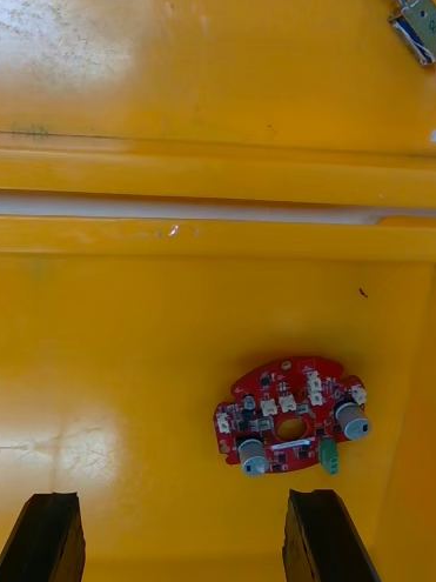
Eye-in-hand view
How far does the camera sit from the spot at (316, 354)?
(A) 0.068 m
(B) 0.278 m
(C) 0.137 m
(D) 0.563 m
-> (B)
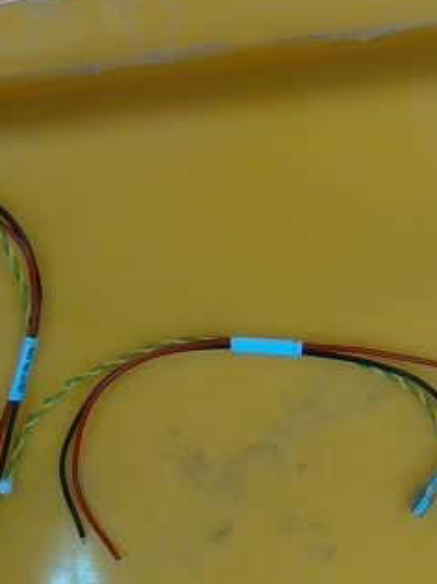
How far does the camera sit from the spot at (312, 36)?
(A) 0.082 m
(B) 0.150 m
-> (B)
